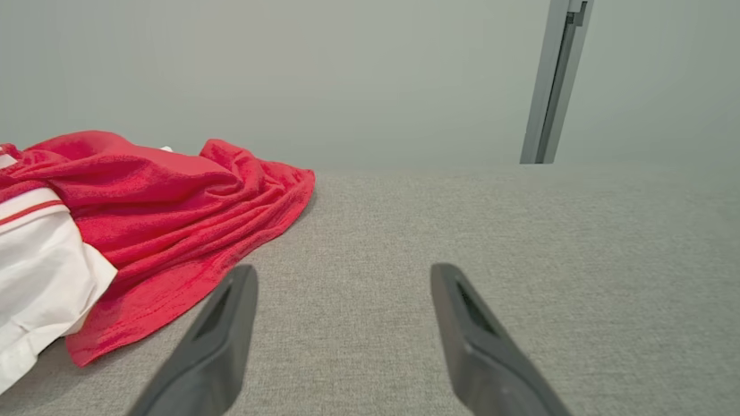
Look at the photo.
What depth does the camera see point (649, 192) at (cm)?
35.2 centimeters
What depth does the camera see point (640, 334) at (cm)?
22.8 centimeters
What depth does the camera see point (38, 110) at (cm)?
54.8 centimeters
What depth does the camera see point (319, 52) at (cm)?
55.3 centimeters
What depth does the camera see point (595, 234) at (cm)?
30.1 centimeters
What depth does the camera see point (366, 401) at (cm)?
19.8 centimeters
